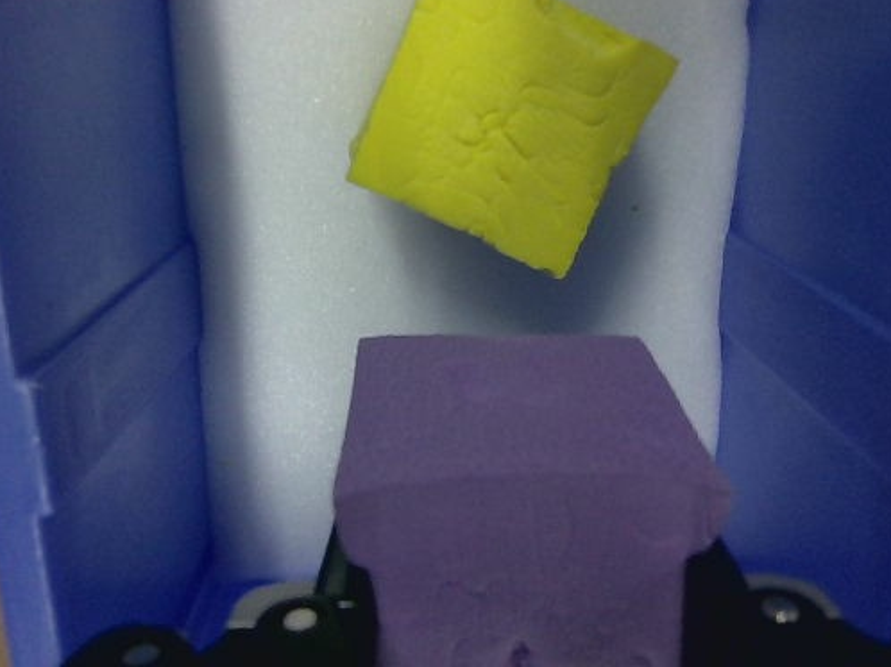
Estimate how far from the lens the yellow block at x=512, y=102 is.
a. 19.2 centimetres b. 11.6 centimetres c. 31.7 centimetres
a. 19.2 centimetres
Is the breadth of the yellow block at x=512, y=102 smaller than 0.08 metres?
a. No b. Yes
b. Yes
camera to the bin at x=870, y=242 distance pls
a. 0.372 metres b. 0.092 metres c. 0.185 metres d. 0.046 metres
c. 0.185 metres
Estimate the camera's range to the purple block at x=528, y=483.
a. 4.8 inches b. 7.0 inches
a. 4.8 inches
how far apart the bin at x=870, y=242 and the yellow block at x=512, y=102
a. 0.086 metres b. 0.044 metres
a. 0.086 metres
